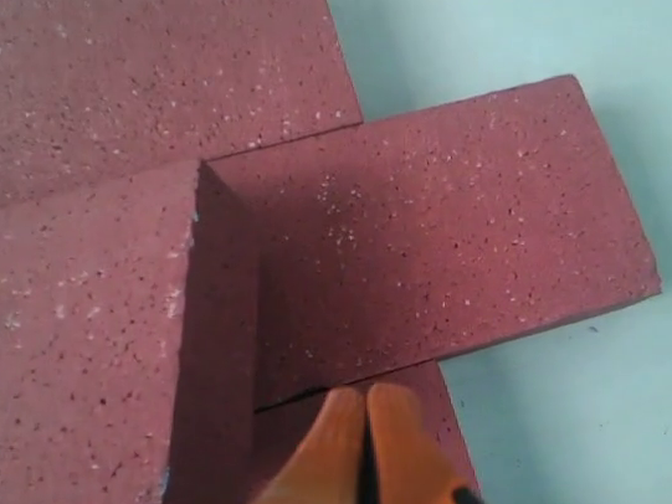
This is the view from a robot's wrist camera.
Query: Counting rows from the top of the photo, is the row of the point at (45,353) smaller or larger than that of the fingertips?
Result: smaller
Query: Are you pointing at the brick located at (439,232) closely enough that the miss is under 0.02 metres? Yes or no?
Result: no
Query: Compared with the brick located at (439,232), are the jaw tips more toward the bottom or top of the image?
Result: bottom
